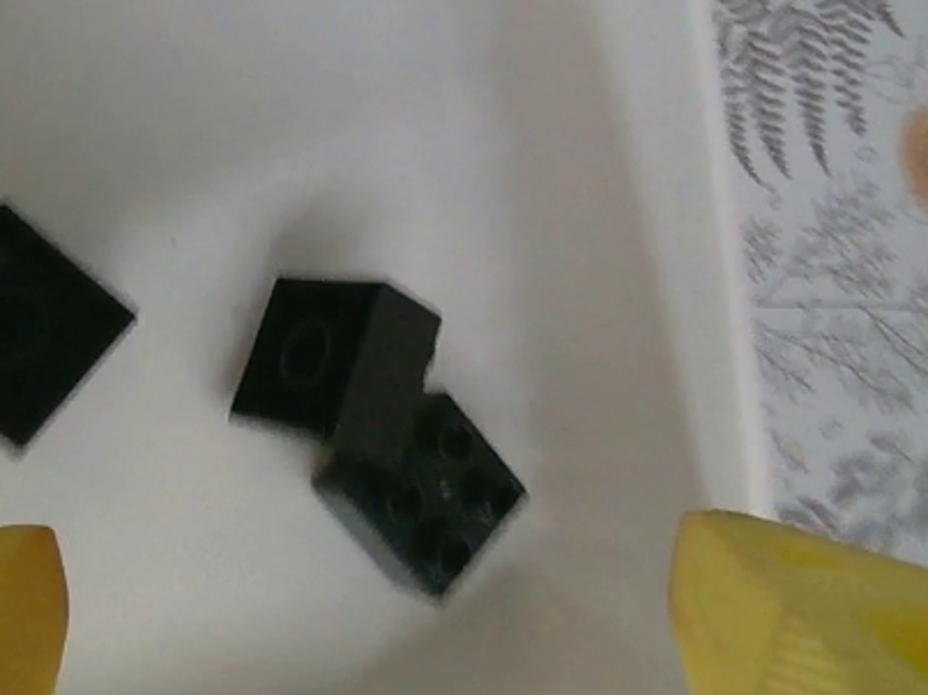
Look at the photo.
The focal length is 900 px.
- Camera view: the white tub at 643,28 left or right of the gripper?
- right
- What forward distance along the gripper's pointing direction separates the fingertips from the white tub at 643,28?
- 11.8 cm
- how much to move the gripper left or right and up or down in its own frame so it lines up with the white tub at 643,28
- right by 5.9 cm and up by 2.9 cm
